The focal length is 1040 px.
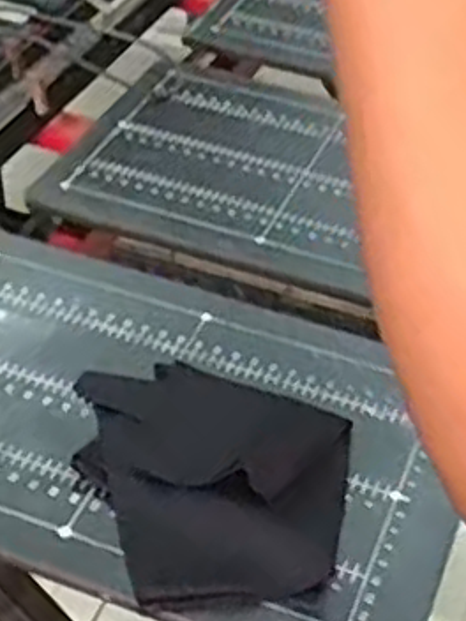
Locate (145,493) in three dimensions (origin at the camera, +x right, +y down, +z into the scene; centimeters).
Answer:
(-7.7, 16.0, 89.7)

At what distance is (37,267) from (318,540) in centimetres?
50.4

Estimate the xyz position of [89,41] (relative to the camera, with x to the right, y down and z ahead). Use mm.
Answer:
(-210, -385, 1595)

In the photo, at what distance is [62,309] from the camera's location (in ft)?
3.732

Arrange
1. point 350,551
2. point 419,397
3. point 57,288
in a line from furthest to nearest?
point 57,288
point 350,551
point 419,397

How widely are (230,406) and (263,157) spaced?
0.504m

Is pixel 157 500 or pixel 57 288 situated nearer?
pixel 157 500

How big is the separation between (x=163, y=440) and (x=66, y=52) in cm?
80.1

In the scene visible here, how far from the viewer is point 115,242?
129.3cm

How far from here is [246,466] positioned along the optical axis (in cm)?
90.6

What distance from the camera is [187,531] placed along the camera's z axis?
2.830 ft

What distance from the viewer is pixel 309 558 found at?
85.5 cm

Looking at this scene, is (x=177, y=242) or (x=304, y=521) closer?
(x=304, y=521)

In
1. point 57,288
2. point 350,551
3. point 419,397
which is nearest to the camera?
point 419,397

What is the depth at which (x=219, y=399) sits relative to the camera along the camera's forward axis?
1003 mm

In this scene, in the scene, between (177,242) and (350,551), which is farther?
(177,242)

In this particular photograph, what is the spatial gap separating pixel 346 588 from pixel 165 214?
597mm

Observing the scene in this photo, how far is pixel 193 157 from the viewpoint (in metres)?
1.421

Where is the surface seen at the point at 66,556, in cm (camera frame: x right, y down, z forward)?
(-14.2, 20.8, 85.9)

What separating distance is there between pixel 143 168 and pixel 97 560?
0.659 metres

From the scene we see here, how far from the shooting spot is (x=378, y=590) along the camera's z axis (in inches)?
33.40

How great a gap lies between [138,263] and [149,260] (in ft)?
0.048

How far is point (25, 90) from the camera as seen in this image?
1474 millimetres
